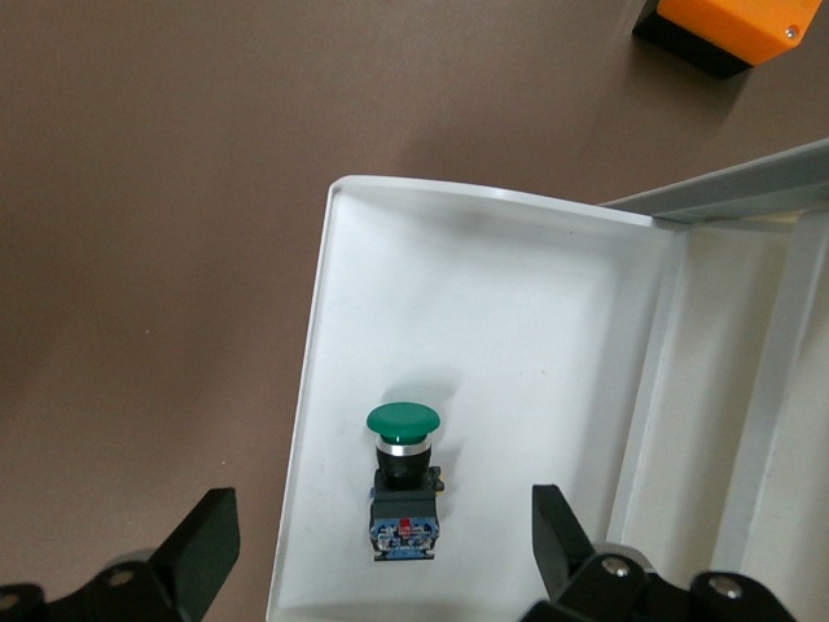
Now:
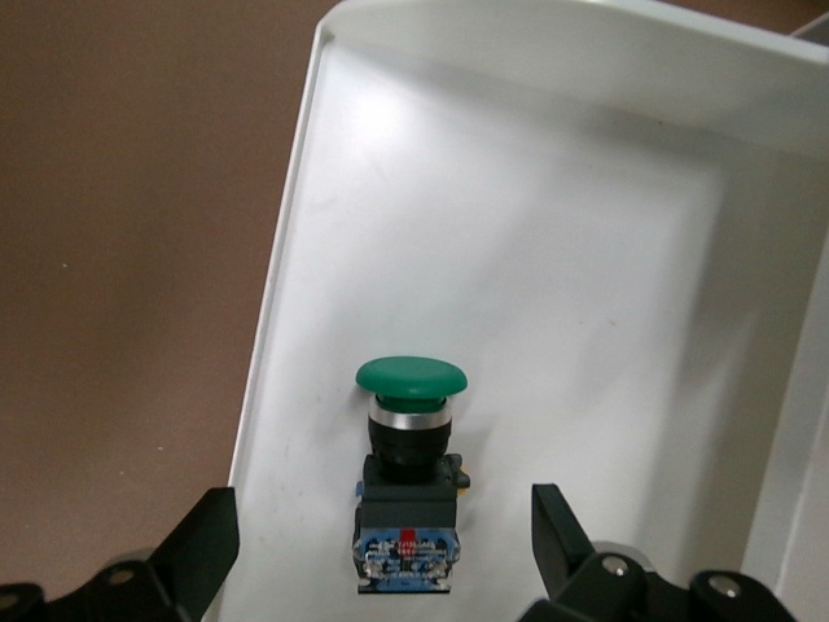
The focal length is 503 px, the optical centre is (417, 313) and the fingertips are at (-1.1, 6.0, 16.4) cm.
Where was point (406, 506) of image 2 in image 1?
[403, 504]
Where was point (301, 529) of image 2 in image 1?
[334, 520]
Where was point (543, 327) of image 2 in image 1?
[494, 377]
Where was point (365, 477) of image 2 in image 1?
[376, 485]
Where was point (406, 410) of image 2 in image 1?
[399, 443]
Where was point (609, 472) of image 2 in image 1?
[545, 473]
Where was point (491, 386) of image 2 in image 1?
[460, 419]
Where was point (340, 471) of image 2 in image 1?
[358, 480]
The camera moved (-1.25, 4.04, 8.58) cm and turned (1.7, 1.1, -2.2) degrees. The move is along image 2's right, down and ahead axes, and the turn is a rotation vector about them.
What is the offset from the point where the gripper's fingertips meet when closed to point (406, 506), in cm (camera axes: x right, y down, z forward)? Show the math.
In image 1: (403, 504)
Lens distortion: small
Corrected for the turn = (403, 504) rotated by (-1.7, -1.1, 2.2) degrees = (385, 521)
Parallax in x = 385 - 406 = -21 px
Pixels from centre = 385 - 417 = -32 px
Depth = (focal length * move right - pixels from centre * move ahead) / parallax = (503 * (-1.25) - (-32) * 8.58) / (-21) = (-628.75 - (-274.56)) / (-21) = -354.19 / (-21) = 16.9 cm
Right of the camera = (x - centre x) * depth / focal length = (406 - 417) * 16.9 / 503 = -0.4 cm
Down from the camera = (y - centre y) * depth / focal length = (506 - 313) * 16.9 / 503 = 6.5 cm
From the fingertips = (right, down, depth) - fingertips = (-0.4, 6.5, 16.9) - (-1.1, 6.0, 16.4) = (0.7, 0.5, 0.5) cm
Is that point where the fingertips would close? yes
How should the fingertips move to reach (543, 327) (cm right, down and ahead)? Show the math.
In image 1: (494, 377)
Lens distortion: small
Corrected for the turn = (494, 377) rotated by (-1.7, -1.1, 2.2) degrees = (482, 395)
Parallax in y = 395 - 327 = 68 px
Pixels from centre = 395 - 313 = 82 px
Depth = (focal length * move down - pixels from centre * move ahead) / parallax = (503 * 4.04 - 82 * 8.58) / 68 = (2032.12 - 703.56) / 68 = 1328.56 / 68 = 19.5 cm
Right of the camera = (x - centre x) * depth / focal length = (543 - 417) * 19.5 / 503 = 4.9 cm
Down from the camera = (y - centre y) * depth / focal length = (327 - 313) * 19.5 / 503 = 0.5 cm
From the fingertips = (right, down, depth) - fingertips = (4.9, 0.5, 19.5) - (-1.1, 6.0, 16.4) = (6.0, -5.5, 3.1) cm
Is that point where the fingertips would close? no
